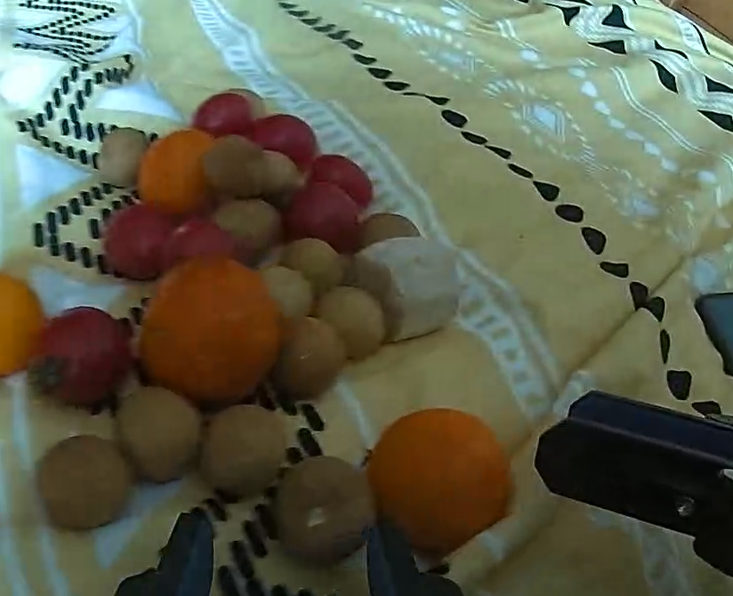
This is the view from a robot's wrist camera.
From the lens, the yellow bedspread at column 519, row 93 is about 0.362 m away.
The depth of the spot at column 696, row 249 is 0.280 m.
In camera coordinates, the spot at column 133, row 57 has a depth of 0.250 m.
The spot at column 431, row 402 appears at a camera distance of 0.166 m.
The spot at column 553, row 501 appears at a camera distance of 0.151 m.
